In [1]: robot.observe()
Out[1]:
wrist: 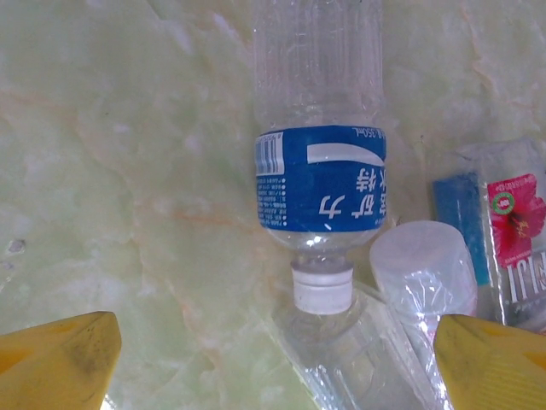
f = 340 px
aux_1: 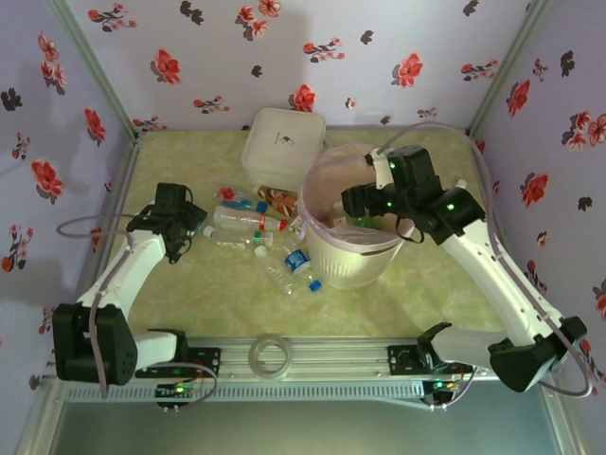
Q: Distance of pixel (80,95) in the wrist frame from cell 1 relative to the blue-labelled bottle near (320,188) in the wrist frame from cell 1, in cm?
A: 12.2
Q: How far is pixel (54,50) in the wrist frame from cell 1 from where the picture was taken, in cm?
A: 15.4
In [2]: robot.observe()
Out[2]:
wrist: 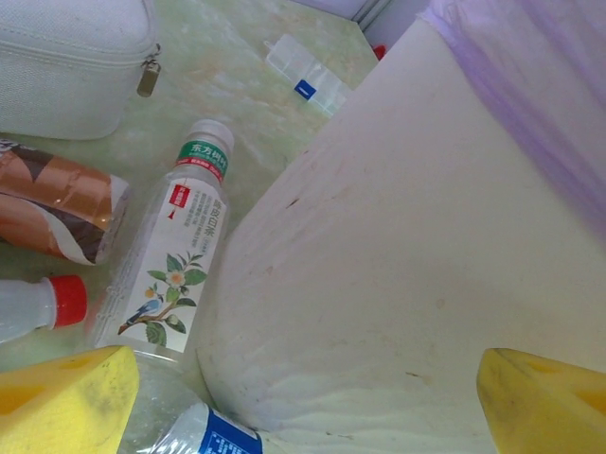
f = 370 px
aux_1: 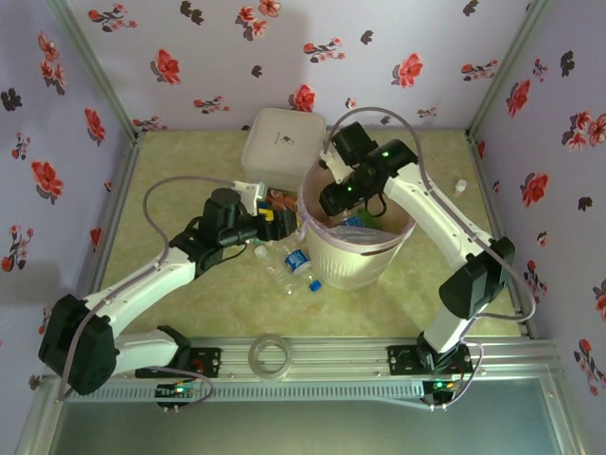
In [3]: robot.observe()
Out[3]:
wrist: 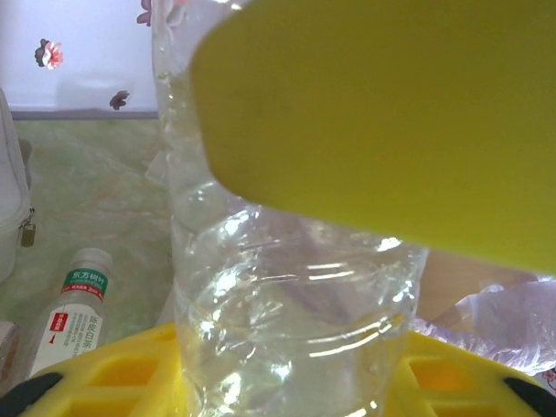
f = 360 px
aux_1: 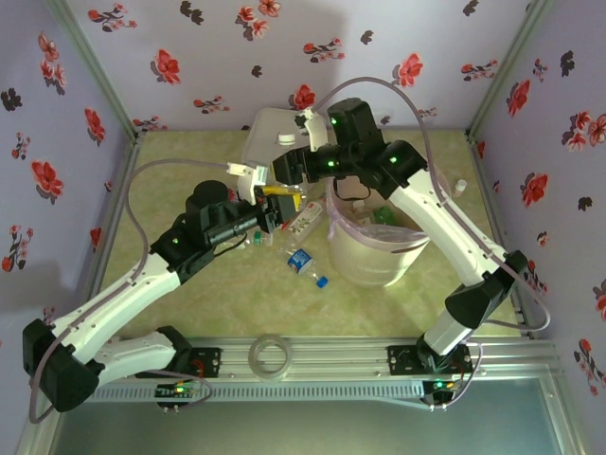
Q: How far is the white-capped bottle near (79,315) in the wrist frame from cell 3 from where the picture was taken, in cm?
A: 32.2
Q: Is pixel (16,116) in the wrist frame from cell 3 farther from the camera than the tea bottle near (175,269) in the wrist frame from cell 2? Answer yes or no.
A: Yes.
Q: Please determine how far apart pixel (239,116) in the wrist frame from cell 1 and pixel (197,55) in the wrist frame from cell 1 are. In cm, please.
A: 3.8
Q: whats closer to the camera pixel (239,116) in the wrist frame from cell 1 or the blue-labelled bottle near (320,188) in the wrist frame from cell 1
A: blue-labelled bottle near (320,188) in the wrist frame from cell 1
